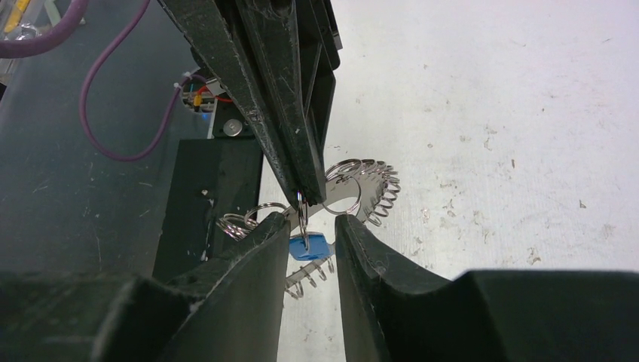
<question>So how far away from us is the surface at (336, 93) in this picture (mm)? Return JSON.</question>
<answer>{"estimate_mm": 511}</answer>
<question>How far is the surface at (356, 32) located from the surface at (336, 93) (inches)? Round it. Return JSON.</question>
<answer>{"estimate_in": 5}</answer>
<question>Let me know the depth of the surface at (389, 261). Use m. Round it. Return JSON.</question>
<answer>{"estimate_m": 0.09}</answer>
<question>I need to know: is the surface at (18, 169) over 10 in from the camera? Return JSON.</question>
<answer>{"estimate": true}</answer>
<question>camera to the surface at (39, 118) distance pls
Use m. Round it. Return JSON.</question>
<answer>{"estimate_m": 0.57}</answer>
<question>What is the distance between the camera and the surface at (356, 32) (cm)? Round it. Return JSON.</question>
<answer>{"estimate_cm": 55}</answer>
